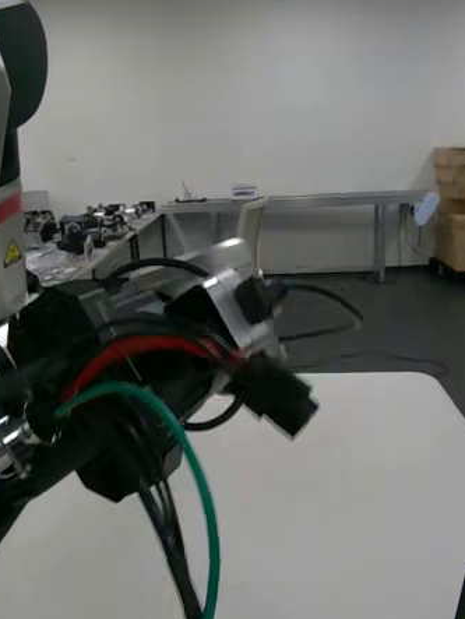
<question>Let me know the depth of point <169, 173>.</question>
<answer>approximately 4.9 m</answer>
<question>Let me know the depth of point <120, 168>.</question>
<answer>approximately 4.9 m</answer>
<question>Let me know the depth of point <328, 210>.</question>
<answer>approximately 5.0 m</answer>
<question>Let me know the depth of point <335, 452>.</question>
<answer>approximately 0.9 m</answer>
